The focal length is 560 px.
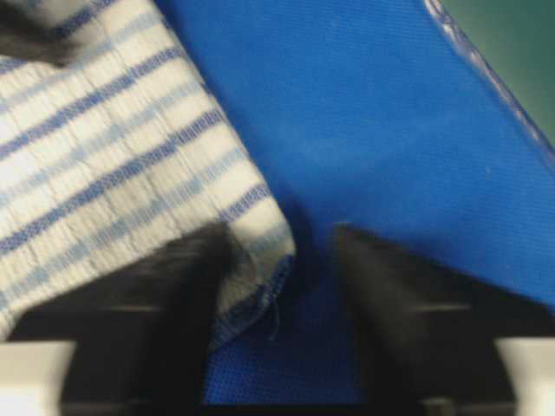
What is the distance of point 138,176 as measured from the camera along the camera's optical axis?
17.5cm

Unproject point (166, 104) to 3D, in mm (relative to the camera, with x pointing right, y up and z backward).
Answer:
(-34, 35, -178)

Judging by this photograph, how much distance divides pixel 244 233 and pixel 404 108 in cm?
6.7

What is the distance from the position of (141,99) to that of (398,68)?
85 mm

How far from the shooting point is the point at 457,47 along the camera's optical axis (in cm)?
19.0

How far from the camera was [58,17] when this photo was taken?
183 mm

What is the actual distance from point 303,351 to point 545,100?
0.114m

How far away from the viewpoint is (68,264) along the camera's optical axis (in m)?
0.169

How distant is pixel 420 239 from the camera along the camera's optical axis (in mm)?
175

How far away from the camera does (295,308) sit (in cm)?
16.9

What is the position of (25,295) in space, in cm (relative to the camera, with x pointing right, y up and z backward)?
(-7.3, -2.4, -16.6)

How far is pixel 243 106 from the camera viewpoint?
184 mm

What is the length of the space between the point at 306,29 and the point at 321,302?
91 millimetres

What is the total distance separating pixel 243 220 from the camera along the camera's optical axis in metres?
0.170

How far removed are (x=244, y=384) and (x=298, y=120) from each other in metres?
0.084

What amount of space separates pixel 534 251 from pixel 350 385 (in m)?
0.071

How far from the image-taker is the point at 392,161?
18.0 cm

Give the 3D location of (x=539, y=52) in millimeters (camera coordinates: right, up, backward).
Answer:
(90, 55, -190)
